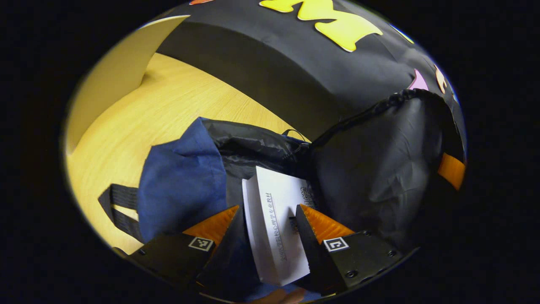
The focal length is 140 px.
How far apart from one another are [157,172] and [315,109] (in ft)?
1.32

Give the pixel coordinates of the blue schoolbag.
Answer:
(181,185)

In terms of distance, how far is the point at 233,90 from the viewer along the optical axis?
33.5 centimetres

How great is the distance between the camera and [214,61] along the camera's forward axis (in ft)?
0.91

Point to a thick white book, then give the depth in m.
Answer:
[274, 219], 0.129 m

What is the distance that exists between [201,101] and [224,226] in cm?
24.2

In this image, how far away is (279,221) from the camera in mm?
131

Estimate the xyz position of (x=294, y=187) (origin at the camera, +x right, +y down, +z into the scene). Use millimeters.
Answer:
(35, 53, 179)

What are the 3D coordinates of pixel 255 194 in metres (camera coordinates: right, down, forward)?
(-0.015, 0.052, 0.144)

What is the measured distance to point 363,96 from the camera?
0.943ft

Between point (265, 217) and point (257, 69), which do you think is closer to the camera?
point (265, 217)

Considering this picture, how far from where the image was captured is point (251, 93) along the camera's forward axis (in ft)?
1.16

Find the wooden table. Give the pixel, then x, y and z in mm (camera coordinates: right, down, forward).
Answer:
(168,101), at (-171, -100, 162)

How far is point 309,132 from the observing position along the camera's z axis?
1.418 feet

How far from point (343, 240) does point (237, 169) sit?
0.15m

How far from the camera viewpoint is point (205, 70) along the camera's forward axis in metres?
0.30

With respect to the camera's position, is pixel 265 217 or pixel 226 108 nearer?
pixel 265 217

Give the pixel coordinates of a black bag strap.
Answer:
(125, 196)

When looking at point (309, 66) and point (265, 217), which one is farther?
point (309, 66)

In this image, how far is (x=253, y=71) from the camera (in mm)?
300

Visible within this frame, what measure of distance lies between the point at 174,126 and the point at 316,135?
413 millimetres
